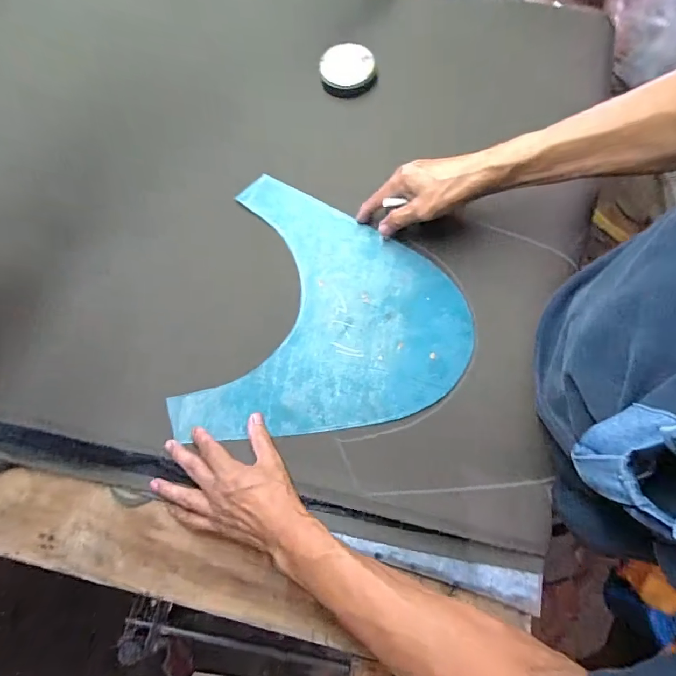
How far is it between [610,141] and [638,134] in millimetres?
21

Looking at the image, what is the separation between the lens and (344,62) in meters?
0.591

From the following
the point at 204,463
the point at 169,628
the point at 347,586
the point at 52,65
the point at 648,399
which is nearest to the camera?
the point at 648,399

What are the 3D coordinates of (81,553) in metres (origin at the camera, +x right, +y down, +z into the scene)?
(-0.268, 0.226, 0.441)

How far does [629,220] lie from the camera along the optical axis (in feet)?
1.839

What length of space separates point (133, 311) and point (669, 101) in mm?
574

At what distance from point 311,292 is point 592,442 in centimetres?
32.9

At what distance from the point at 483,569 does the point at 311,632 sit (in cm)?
17.7

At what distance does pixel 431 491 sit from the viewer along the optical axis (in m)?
0.434

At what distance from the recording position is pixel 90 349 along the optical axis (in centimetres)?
48.5

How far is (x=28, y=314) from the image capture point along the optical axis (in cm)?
45.8

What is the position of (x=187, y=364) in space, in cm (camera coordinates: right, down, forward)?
(-18.8, 3.3, 52.6)

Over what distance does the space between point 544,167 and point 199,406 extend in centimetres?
43.6

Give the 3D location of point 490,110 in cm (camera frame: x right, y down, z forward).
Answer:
(27.3, -40.6, 75.3)

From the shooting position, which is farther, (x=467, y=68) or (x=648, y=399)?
(x=467, y=68)

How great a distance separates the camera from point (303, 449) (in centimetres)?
45.7

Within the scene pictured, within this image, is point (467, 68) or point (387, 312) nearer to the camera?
point (387, 312)

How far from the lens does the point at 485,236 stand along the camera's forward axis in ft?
1.666

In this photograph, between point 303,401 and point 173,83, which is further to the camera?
point 173,83

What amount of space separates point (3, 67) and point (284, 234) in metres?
0.556

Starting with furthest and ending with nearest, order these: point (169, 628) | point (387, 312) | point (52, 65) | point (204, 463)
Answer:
point (52, 65) > point (169, 628) > point (387, 312) > point (204, 463)

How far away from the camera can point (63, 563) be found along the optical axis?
0.440m

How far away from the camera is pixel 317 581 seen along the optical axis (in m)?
0.355
